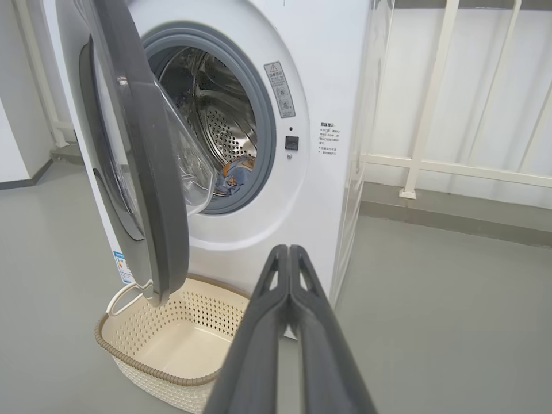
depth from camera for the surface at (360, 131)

From the lens, the surface at (360, 131) is about 18.4in away.

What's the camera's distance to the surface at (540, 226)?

The surface at (540, 226) lies at roughly 38.6in from the camera.

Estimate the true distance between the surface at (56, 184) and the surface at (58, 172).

Straight-line distance, the surface at (56, 184) to the surface at (58, 172): 7.4in.

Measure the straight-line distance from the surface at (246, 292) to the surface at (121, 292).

The Euclidean distance from the surface at (246, 292) to the surface at (121, 292) measures 9.8in.

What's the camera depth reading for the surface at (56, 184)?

The scene depth at the surface at (56, 184) is 57.2in.

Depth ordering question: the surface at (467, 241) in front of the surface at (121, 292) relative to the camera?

no

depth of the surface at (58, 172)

The distance from the camera to the surface at (58, 172) is 62.6in.

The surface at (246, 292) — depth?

The surface at (246, 292) is at a depth of 22.9in.

